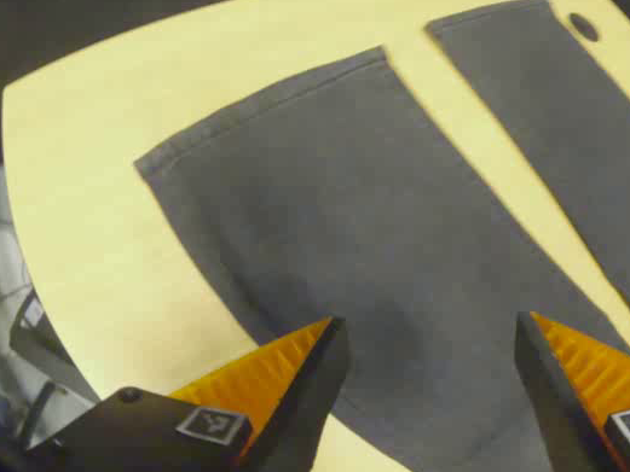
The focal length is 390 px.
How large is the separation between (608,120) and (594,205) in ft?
0.371

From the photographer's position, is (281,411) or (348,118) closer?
(281,411)

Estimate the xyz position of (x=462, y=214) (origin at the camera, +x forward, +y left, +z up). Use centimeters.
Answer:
(25.0, -10.1, 1.5)

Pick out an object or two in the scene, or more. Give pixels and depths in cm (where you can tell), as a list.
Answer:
- table (82, 204)
- cuffs (265, 104): 26.5 cm

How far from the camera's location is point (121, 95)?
0.277 meters

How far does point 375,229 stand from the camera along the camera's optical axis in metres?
0.247

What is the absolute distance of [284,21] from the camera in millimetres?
289

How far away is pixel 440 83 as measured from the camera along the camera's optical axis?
0.879ft

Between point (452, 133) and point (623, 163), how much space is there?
0.563ft

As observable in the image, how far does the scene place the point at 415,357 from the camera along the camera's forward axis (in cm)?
22.8

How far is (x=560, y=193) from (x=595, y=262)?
0.241 feet

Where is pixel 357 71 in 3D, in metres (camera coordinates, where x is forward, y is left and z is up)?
(0.270, -0.028, 0.143)

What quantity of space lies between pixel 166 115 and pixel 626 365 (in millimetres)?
320

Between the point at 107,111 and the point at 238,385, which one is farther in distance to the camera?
the point at 107,111

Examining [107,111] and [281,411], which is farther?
[107,111]

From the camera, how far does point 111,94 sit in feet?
0.908

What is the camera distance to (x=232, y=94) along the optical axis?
0.912 feet

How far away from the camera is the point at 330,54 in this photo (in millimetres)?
278
